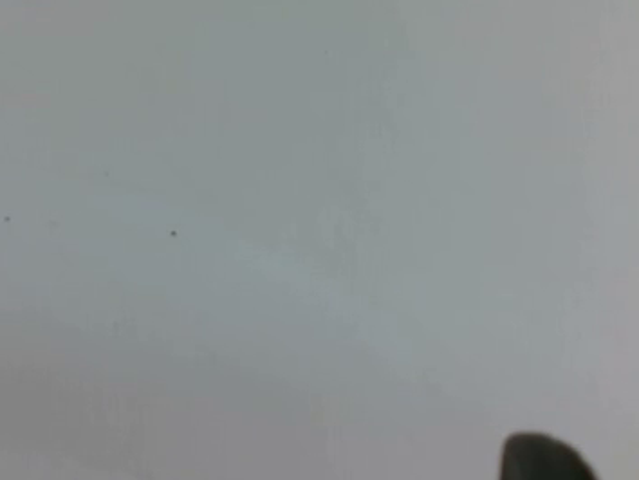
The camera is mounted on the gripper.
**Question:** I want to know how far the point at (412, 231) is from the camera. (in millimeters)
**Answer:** 380 millimeters

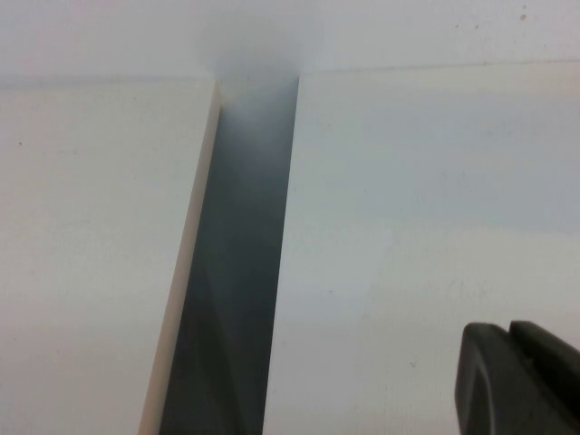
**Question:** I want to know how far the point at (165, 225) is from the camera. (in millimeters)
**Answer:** 423 millimeters

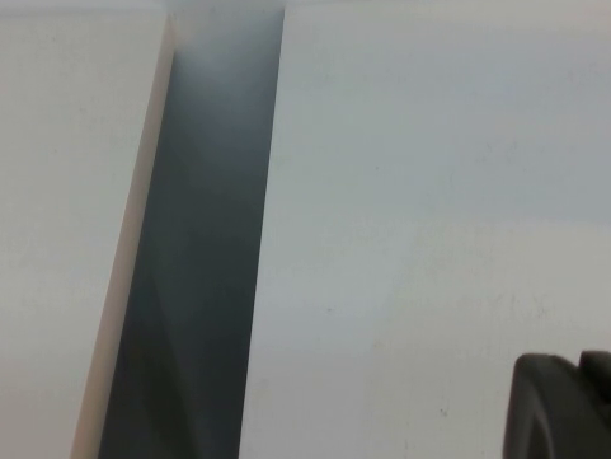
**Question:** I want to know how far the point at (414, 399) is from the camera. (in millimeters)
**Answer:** 326 millimeters

